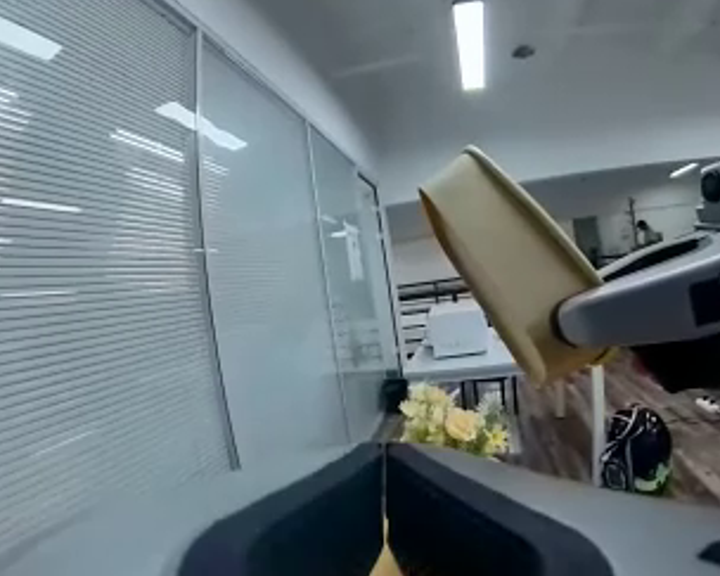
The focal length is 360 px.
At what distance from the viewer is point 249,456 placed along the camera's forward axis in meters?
1.309

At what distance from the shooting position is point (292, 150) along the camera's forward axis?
1980 millimetres

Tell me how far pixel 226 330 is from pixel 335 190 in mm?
1615

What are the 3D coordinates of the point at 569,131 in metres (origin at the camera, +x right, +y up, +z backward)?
(2.412, 1.801, -3.521)

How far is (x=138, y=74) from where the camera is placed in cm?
93.9

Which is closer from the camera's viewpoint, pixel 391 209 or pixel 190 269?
pixel 190 269

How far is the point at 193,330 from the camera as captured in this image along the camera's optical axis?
44.58 inches

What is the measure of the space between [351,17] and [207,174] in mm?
2070

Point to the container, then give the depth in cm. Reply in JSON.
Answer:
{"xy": [508, 259], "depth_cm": 17.5}

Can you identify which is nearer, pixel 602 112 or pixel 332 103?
pixel 332 103

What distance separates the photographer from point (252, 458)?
4.312ft

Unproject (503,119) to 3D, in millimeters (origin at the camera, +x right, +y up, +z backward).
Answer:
(1631, 1927, -3653)

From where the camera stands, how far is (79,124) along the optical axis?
752 millimetres

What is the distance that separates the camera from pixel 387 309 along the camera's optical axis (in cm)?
375.7

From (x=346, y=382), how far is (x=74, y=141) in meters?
2.042

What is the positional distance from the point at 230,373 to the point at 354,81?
298.0cm

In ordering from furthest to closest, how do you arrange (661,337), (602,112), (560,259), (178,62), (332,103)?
(602,112), (332,103), (178,62), (560,259), (661,337)

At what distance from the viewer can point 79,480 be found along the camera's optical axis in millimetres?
664
